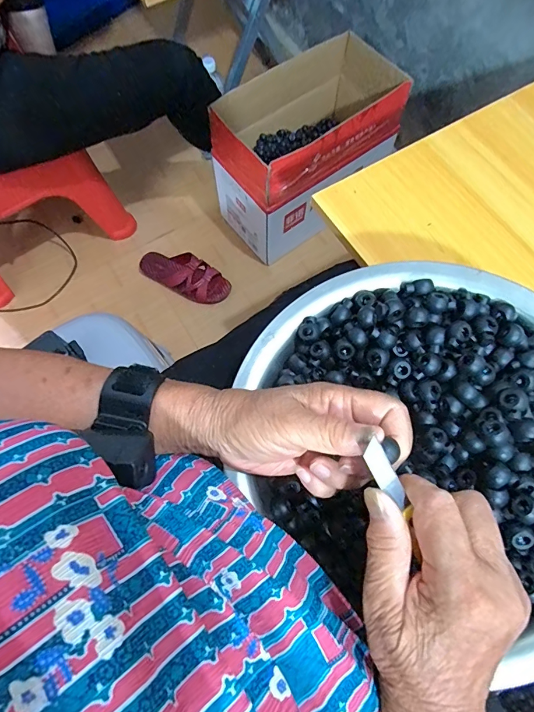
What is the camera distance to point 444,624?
187 mm

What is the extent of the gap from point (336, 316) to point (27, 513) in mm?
255

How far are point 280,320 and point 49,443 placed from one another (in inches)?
8.19

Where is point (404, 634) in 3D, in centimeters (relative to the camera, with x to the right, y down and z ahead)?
(6.8, 13.7, 19.6)

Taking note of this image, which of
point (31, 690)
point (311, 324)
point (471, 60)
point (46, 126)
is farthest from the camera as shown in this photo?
point (471, 60)

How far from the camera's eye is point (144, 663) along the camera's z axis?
143 mm

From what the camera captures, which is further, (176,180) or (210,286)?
(176,180)

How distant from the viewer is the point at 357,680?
213 mm

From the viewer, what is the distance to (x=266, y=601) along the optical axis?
208 millimetres

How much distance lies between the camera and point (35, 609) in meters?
0.138

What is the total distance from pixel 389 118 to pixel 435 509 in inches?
34.87

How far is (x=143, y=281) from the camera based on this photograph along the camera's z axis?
39.52 inches

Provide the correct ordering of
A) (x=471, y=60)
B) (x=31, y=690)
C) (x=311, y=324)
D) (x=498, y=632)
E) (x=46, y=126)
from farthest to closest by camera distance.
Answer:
1. (x=471, y=60)
2. (x=46, y=126)
3. (x=311, y=324)
4. (x=498, y=632)
5. (x=31, y=690)

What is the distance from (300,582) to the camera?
0.769 feet

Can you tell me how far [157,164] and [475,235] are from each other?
0.972 metres

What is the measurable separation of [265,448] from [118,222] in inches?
36.36

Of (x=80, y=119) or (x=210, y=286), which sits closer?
(x=80, y=119)

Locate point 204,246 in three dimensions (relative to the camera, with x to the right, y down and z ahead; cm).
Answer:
(-16.3, -28.7, 105.0)

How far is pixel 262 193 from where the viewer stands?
814 millimetres

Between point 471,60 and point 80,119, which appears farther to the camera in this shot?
point 471,60

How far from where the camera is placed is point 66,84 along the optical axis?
0.702 meters

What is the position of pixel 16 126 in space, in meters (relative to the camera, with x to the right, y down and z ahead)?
(-0.435, -0.400, 0.694)

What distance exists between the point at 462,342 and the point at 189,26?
54.19 inches
